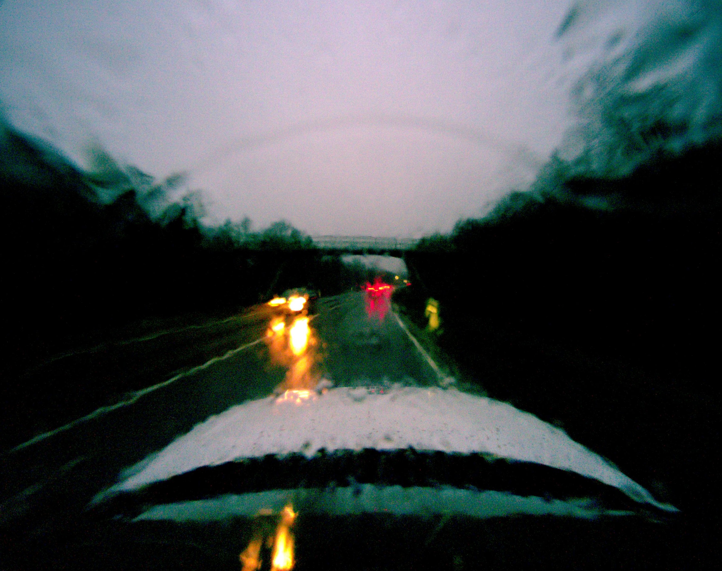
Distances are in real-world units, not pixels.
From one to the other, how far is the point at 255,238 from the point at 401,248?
15.8m

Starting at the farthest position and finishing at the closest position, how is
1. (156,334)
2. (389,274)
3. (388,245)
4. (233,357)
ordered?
1. (389,274)
2. (388,245)
3. (156,334)
4. (233,357)

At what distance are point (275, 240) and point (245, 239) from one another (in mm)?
3002

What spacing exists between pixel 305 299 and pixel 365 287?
18.0 metres

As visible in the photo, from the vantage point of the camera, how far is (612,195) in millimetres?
7580

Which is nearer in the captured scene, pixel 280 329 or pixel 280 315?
pixel 280 329

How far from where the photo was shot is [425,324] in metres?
8.97

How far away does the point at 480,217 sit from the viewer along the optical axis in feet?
52.8

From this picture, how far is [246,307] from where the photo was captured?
64.7 feet

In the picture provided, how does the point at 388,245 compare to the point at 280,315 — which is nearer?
the point at 280,315

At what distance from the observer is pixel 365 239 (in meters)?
30.1

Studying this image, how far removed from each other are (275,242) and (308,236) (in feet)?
14.5

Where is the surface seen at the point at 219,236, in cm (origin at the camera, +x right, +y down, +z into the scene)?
(-1329, -429, 2452)

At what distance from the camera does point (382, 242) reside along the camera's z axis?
1209 inches

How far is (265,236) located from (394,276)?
26148mm

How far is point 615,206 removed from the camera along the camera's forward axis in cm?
688

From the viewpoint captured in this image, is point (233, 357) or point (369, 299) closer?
point (233, 357)

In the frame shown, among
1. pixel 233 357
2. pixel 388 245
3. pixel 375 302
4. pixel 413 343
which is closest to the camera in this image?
pixel 233 357

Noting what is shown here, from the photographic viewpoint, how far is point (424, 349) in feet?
20.8

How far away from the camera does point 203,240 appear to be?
24175mm

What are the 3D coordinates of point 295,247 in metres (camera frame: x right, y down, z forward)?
(-7.05, -3.64, 27.14)

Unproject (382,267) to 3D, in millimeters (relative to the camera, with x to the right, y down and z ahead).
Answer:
(2852, -2913, 47706)

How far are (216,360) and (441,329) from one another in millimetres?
6577
